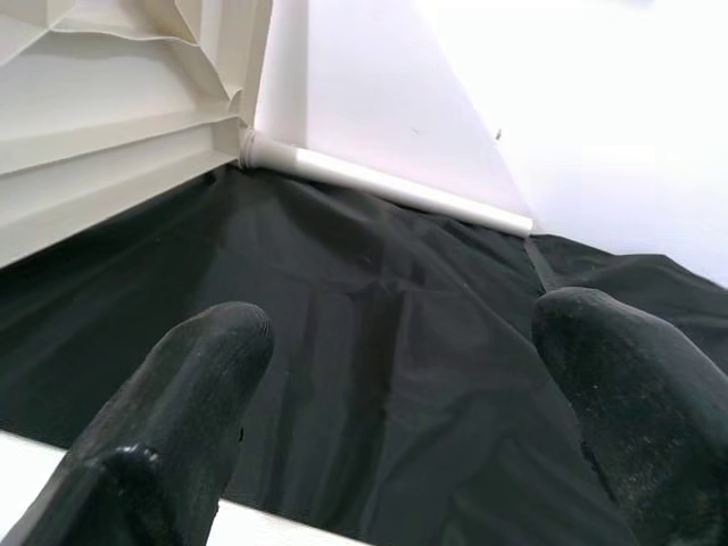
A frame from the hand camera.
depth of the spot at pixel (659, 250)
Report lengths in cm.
55.1 cm
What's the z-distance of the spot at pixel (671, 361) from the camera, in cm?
6.5 cm
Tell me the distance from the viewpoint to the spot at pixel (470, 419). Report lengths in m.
0.241 m
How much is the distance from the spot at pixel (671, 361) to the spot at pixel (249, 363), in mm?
68 mm
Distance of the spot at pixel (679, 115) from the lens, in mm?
506 mm
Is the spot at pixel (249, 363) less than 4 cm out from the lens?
no
